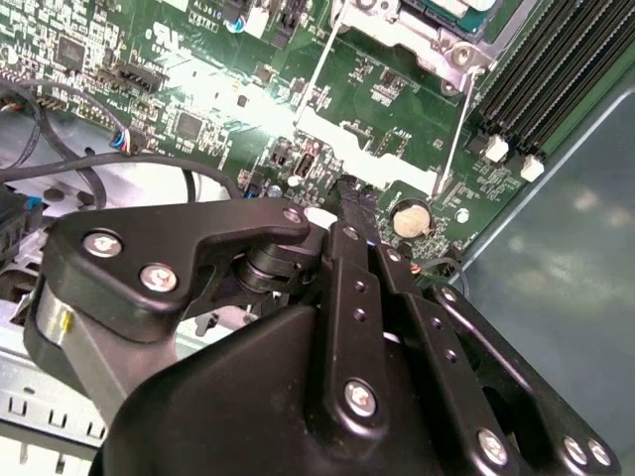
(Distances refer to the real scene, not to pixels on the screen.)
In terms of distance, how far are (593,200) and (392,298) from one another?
12.4cm

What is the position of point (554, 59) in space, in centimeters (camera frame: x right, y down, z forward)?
(10.1, -7.5, 16.4)

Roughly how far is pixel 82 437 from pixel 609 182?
27.6 cm

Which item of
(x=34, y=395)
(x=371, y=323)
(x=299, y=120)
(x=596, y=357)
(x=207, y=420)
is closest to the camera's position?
(x=207, y=420)

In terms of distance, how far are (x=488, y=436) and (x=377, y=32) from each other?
0.149 meters

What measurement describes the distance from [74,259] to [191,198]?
0.511 feet

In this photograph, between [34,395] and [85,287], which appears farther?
[34,395]

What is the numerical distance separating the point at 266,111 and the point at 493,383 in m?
0.146

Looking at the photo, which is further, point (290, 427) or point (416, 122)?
point (416, 122)

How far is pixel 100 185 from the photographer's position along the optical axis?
0.201 metres

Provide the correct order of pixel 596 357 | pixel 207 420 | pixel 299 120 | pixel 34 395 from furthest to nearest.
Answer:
pixel 596 357
pixel 34 395
pixel 299 120
pixel 207 420

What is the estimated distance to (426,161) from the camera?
196mm

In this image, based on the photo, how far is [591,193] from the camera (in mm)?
170

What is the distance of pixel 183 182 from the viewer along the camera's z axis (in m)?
0.224

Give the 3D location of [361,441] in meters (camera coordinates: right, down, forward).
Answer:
(0.007, 0.031, 0.058)

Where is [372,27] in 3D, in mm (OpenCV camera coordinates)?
(23, -85, 159)

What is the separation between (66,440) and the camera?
0.199 metres

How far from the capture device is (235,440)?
54mm

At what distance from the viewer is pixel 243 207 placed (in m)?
0.106

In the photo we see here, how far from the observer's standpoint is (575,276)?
0.186m

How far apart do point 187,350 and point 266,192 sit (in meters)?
0.090

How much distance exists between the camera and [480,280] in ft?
0.677

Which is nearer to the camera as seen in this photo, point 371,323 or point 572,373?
point 371,323
